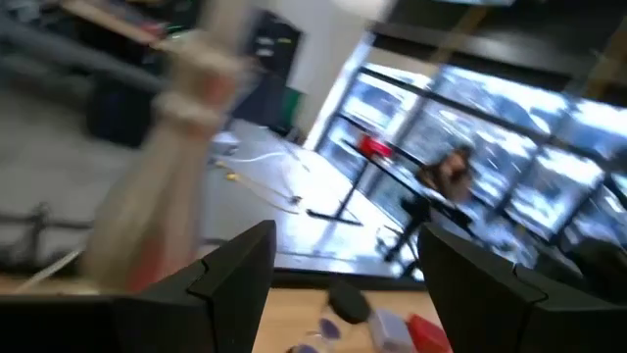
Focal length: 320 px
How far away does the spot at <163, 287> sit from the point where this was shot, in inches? 2.4
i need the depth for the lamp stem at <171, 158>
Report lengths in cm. 15.3
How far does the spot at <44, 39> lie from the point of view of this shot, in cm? 207.7
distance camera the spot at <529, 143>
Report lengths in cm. 326.7
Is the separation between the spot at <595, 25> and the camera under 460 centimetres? yes
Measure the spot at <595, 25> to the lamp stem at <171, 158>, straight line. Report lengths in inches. 156.4
